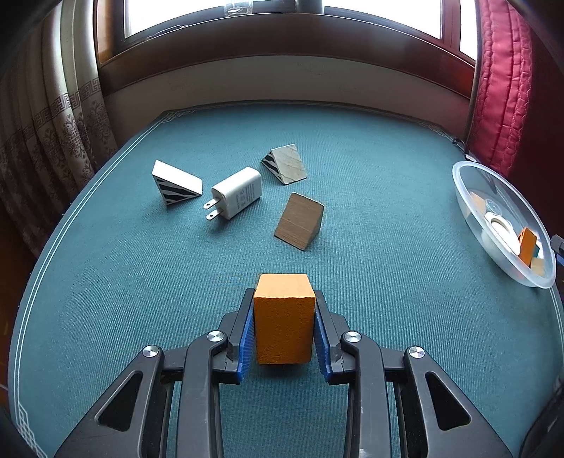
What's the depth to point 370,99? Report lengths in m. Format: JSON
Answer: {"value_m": 0.427}
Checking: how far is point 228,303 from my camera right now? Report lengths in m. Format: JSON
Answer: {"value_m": 0.141}
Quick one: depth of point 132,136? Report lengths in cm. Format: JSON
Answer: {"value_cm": 48.8}
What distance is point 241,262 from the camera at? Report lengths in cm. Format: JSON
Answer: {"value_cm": 16.3}
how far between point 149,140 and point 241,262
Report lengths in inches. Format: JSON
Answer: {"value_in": 13.9}
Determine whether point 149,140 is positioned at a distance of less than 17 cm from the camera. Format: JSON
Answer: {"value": false}
